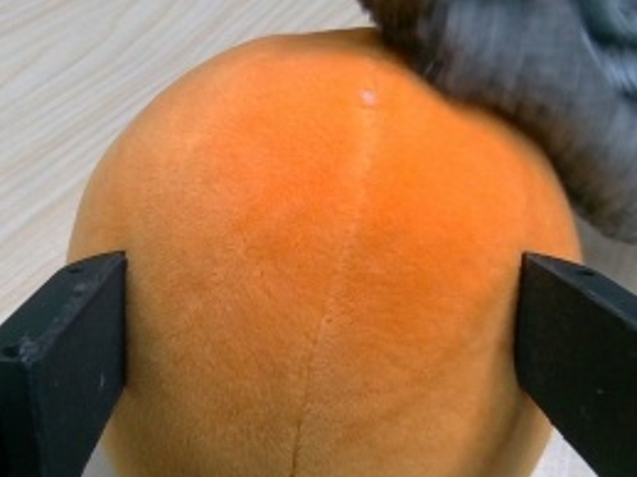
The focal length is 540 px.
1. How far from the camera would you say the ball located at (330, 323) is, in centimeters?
8.0
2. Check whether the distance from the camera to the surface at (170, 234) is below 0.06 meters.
Nope
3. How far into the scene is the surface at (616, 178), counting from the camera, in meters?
0.123
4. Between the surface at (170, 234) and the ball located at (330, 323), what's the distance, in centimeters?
2.9
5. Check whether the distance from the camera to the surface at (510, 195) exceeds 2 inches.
Yep
